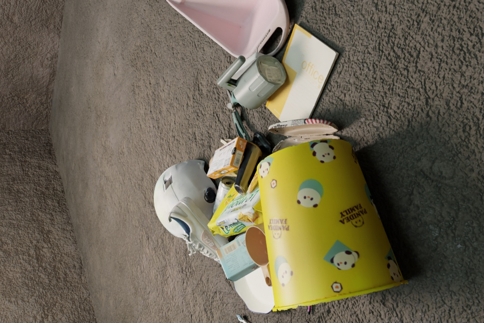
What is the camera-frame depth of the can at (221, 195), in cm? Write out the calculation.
Edge pixels: (235, 177), (213, 210)
Real span across the line of sight: about 10.9 cm
Span in pixels = sqrt((235 - 213)^2 + (210 - 177)^2) = 40 px
Focal length: about 410 px
Depth = focal length * real span / span in pixels = 410 * 10.9 / 40 = 111.7 cm
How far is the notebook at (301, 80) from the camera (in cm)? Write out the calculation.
Edge pixels: (316, 37), (280, 121)
Real span across the line of sight: about 19.8 cm
Span in pixels = sqrt((316 - 280)^2 + (121 - 37)^2) = 91 px
Depth = focal length * real span / span in pixels = 410 * 19.8 / 91 = 89.2 cm
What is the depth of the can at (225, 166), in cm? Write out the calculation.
Edge pixels: (209, 164), (242, 159)
Real span across the line of sight: about 9.0 cm
Span in pixels = sqrt((242 - 209)^2 + (164 - 159)^2) = 33 px
Depth = focal length * real span / span in pixels = 410 * 9.0 / 33 = 111.8 cm
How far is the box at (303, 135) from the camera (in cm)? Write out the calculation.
Edge pixels: (272, 151), (339, 137)
Real span across the line of sight: about 13.9 cm
Span in pixels = sqrt((339 - 272)^2 + (151 - 137)^2) = 68 px
Depth = focal length * real span / span in pixels = 410 * 13.9 / 68 = 83.8 cm
